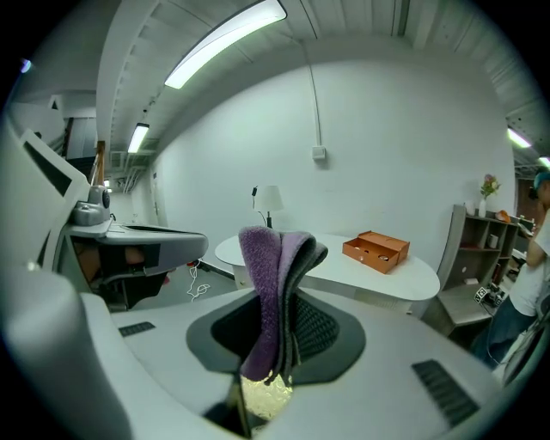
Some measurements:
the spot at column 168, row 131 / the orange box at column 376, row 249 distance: 12 feet
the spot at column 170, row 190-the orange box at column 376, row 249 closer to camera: the orange box at column 376, row 249
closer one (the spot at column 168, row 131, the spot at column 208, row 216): the spot at column 208, row 216
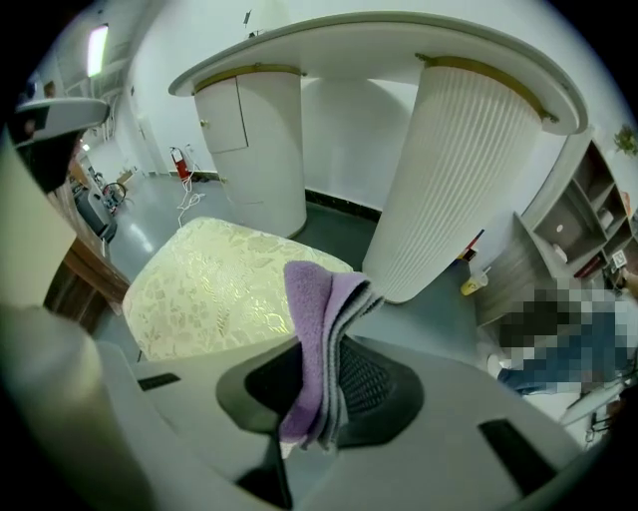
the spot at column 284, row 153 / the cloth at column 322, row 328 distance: 2 feet
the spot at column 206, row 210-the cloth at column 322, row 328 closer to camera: the cloth at column 322, row 328
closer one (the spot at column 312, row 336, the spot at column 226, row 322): the spot at column 312, row 336
